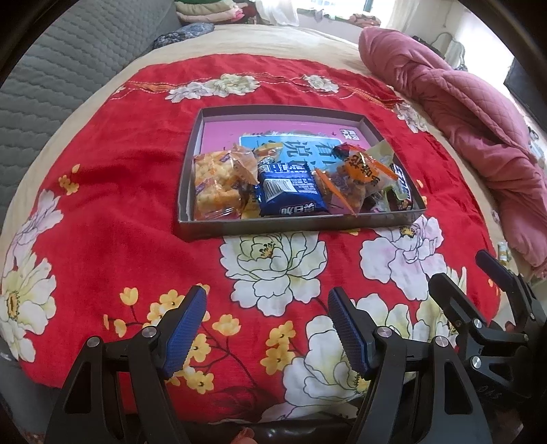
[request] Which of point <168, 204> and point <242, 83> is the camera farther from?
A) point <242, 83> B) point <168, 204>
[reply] A
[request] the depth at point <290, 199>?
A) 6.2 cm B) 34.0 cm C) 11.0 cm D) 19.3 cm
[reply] D
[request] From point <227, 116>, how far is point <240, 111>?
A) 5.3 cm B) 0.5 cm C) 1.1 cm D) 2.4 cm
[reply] D
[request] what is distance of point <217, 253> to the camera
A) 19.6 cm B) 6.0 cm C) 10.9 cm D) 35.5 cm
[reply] A
